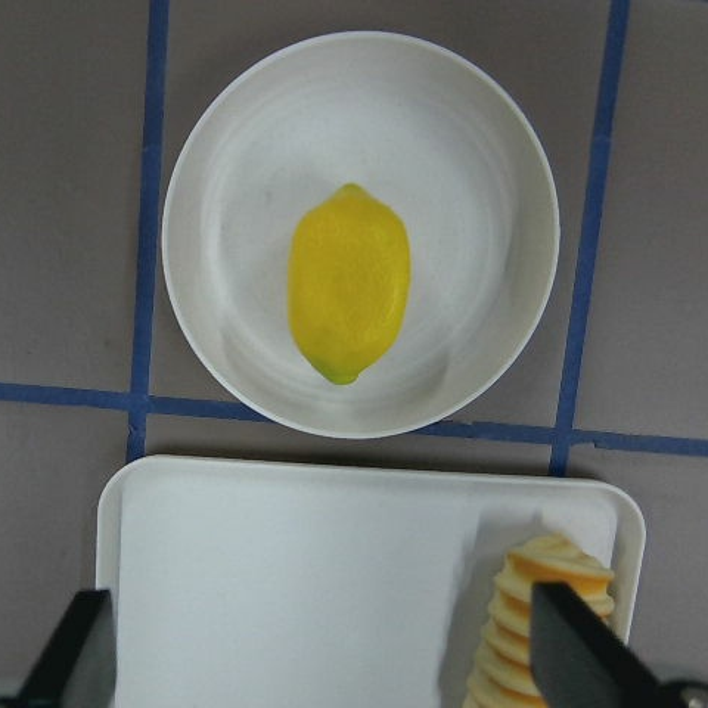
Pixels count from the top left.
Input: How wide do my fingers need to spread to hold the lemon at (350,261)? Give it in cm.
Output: 5.5 centimetres.
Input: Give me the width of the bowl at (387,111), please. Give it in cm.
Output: 19.4 centimetres.
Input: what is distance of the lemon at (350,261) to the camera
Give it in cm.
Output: 30.4 centimetres.
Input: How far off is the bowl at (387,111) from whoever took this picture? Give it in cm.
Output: 34.7 centimetres.
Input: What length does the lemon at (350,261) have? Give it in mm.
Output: 94 millimetres.
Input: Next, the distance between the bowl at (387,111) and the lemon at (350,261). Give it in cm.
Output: 9.6 centimetres.
